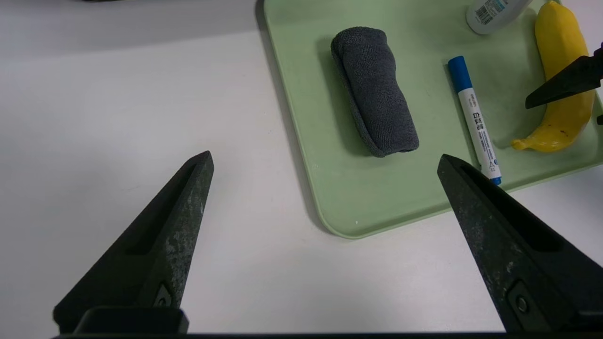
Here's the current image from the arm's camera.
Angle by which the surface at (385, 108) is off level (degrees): 15
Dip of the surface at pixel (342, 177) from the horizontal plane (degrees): 0
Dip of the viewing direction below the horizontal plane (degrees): 74
